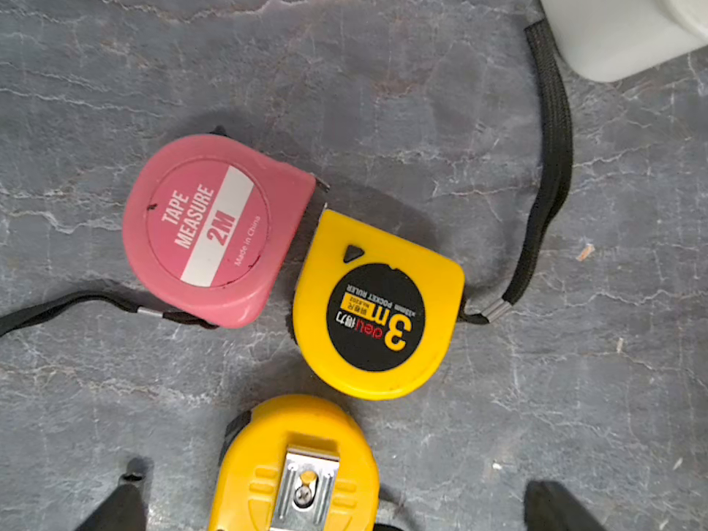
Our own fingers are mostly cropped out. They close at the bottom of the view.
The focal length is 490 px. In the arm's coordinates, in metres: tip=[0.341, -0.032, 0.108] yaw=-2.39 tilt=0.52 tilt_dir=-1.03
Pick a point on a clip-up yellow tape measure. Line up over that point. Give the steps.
Clip-up yellow tape measure: at (289, 489)
Spot straight below the gripper: (304, 398)
Offset right in the picture ~ -0.006 m
Offset up in the picture ~ -0.027 m
Picture right, in the arm's axes = (cos(yaw), sin(yaw)) = (cos(-2.39), sin(-2.39)) = (-0.731, -0.683)
Picture up, in the arm's axes = (-sin(yaw), cos(yaw)) = (0.683, -0.731)
Move = offset right * picture right + offset up * picture up = -0.006 * (-0.731, -0.683) + (-0.027) * (0.683, -0.731) = (-0.014, 0.024) m
Goal = tip + move = (0.341, -0.032) + (-0.014, 0.024) = (0.327, -0.008) m
Length of the move = sqrt((-0.014)**2 + 0.024**2) = 0.028 m
Lined up before the move (within 0.02 m)? 0.028 >= 0.02, so no
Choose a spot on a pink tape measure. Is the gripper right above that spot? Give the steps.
Pink tape measure: at (209, 230)
Spot straight below the gripper: (304, 398)
Offset right in the picture ~ -0.033 m
Offset up in the picture ~ 0.057 m
Picture right, in the arm's axes = (cos(yaw), sin(yaw)) = (cos(-2.39), sin(-2.39)) = (-0.731, -0.683)
Picture up, in the arm's axes = (-sin(yaw), cos(yaw)) = (0.683, -0.731)
Move = offset right * picture right + offset up * picture up = -0.033 * (-0.731, -0.683) + 0.057 * (0.683, -0.731) = (0.063, -0.019) m
Goal = tip + move = (0.341, -0.032) + (0.063, -0.019) = (0.404, -0.051) m
Length of the move = sqrt(0.063**2 + (-0.019)**2) = 0.066 m
Lined up (within 0.02 m)? 0.066 >= 0.02, so no
